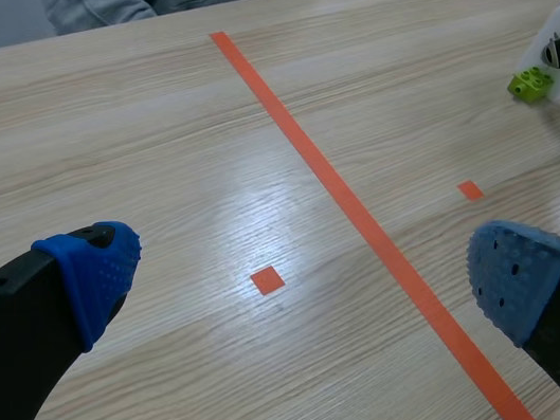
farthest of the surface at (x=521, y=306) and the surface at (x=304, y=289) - The surface at (x=304, y=289)
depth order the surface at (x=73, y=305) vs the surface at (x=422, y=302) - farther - The surface at (x=422, y=302)
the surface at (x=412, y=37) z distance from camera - 52 centimeters
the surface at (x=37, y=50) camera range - 45 centimeters
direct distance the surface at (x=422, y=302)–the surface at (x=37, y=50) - 47 centimeters
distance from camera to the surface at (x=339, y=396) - 27 centimeters
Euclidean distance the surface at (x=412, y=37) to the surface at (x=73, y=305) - 54 centimeters
